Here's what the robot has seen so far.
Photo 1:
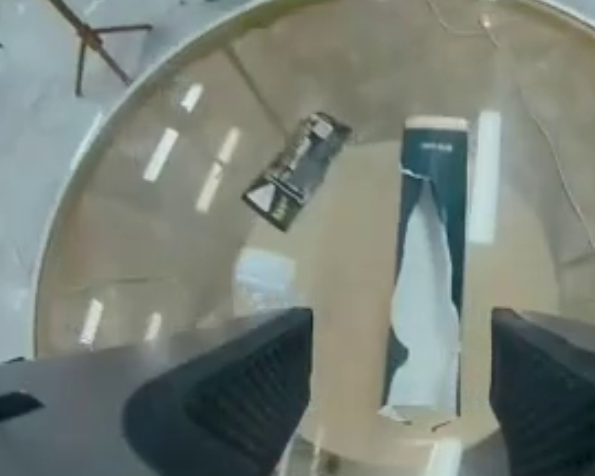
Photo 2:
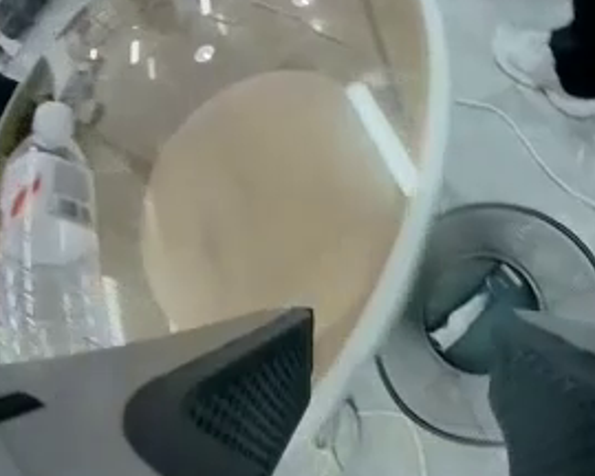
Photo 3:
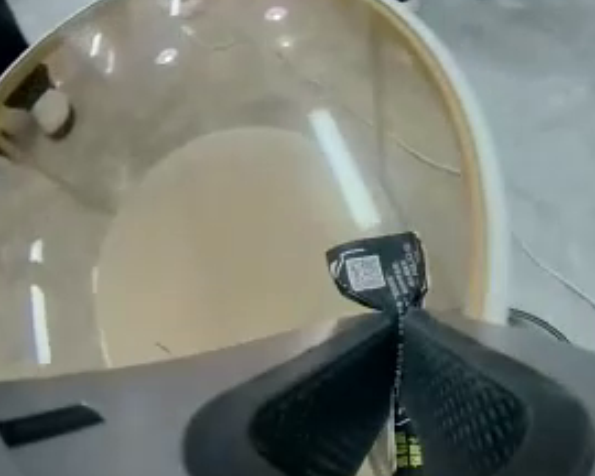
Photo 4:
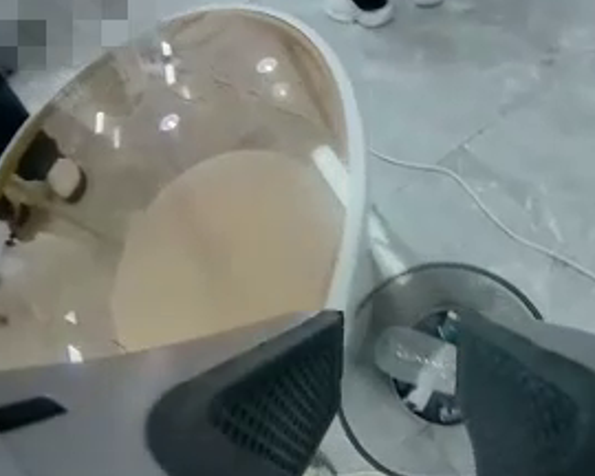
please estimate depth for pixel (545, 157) ~57.2 cm
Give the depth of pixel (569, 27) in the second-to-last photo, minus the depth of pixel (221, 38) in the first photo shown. 25.7 cm
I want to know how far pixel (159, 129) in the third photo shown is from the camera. ~52.8 cm
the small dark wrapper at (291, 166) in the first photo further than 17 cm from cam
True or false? true
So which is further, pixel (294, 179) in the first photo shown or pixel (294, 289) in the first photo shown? pixel (294, 289) in the first photo shown
